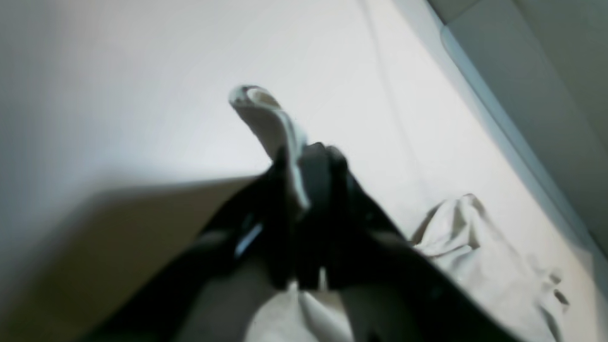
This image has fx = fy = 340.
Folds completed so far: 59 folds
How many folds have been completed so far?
So far, 59 folds have been completed.
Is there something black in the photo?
Yes, near the middle
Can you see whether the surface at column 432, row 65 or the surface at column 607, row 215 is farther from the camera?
surface at column 607, row 215
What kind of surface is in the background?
A plain, pale, smooth surface
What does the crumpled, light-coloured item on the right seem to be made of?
Fabric
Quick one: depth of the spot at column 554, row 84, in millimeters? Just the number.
613
